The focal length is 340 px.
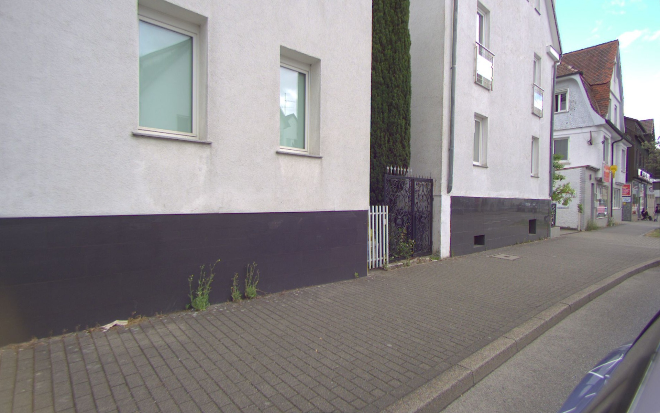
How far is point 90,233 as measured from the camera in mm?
3405

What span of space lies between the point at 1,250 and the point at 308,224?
3.43 metres

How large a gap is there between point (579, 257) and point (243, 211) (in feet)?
29.2

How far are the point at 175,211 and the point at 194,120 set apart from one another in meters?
1.14

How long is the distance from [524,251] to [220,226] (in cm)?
880

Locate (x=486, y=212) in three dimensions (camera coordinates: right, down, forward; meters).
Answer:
(4.60, 0.28, 9.74)

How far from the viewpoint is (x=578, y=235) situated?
14.8 m

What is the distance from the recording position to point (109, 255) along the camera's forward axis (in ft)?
11.5

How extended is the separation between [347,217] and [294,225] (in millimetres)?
1133

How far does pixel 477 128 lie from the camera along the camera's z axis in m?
10.0

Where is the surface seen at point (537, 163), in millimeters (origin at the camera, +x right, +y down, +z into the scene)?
(8026, -1406, 12959)

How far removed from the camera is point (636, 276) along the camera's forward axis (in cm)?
725

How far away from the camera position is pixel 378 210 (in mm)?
6687

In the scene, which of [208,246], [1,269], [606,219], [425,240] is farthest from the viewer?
[606,219]

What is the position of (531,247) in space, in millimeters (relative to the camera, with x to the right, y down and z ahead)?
(6350, 1326, 10543)

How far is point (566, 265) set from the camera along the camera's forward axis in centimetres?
779

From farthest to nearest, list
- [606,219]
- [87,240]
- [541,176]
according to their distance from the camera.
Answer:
[606,219] → [541,176] → [87,240]

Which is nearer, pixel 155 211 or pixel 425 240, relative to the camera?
pixel 155 211

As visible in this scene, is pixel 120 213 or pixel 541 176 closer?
pixel 120 213

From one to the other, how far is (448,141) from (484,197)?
7.71 ft

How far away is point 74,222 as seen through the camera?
10.9 ft

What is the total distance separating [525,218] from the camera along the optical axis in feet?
38.5

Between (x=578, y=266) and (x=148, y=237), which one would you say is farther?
(x=578, y=266)
